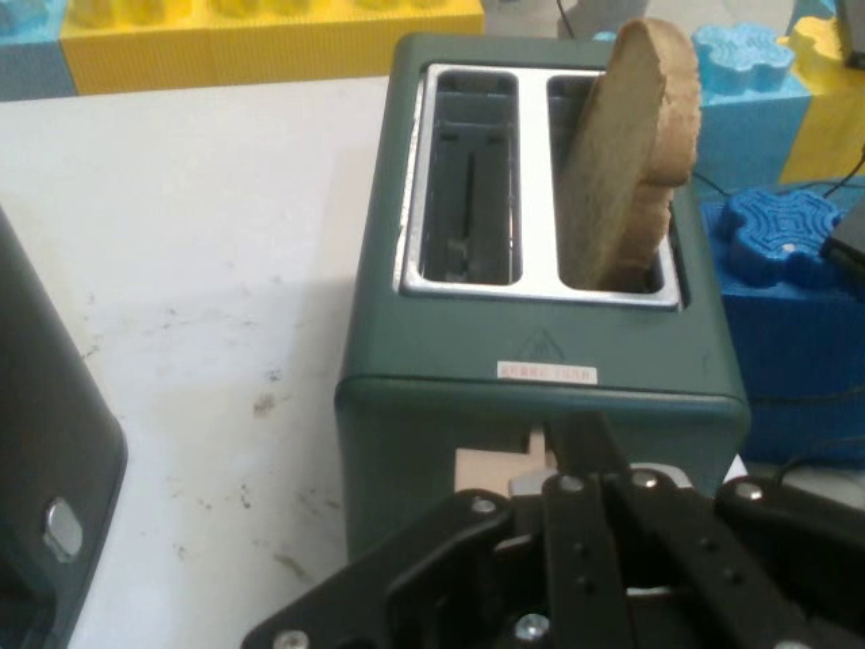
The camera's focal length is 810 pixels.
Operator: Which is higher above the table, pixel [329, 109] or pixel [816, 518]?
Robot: Pixel [816, 518]
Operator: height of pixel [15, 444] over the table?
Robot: 9.5 cm
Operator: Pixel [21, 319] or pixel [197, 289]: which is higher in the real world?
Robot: Pixel [21, 319]
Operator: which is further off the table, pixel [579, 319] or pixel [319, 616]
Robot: Pixel [319, 616]
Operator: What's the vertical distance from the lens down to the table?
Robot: 35.0 cm
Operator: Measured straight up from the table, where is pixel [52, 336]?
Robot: 9.7 cm
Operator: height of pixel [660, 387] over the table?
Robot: 15.6 cm
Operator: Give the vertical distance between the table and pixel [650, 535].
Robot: 23.7 cm
